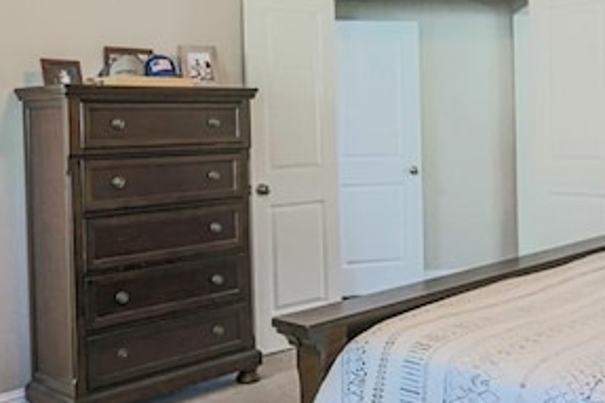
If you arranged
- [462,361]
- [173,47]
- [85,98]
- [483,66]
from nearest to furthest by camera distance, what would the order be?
1. [462,361]
2. [85,98]
3. [173,47]
4. [483,66]

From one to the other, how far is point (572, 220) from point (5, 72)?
9.59ft

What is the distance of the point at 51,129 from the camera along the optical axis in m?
3.34

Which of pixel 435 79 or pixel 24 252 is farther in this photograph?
pixel 435 79

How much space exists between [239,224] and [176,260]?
0.36m

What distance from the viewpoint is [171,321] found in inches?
141

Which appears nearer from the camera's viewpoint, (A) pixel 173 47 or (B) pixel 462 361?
(B) pixel 462 361

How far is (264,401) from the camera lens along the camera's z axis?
3.59 metres

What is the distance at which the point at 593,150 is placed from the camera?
4.21 metres

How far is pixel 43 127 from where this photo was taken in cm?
341

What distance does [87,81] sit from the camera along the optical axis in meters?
3.63

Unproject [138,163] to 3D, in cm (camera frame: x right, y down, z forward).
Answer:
(-67, -16, 343)

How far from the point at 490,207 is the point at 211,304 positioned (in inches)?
111

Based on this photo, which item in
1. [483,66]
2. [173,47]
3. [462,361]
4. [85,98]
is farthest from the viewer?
[483,66]

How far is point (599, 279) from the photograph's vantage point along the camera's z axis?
7.72ft

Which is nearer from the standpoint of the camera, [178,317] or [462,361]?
[462,361]

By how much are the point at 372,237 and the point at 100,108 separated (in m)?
2.93

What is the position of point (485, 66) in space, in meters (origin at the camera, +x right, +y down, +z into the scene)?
(1.35, -0.99, 5.78)

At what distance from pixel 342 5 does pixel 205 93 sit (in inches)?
94.0

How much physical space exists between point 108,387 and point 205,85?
1.31 metres

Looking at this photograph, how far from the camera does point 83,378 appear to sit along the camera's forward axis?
3327 mm

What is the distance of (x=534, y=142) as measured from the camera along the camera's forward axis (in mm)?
4572

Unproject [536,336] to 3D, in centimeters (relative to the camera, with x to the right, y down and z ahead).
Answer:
(53, 30, 180)
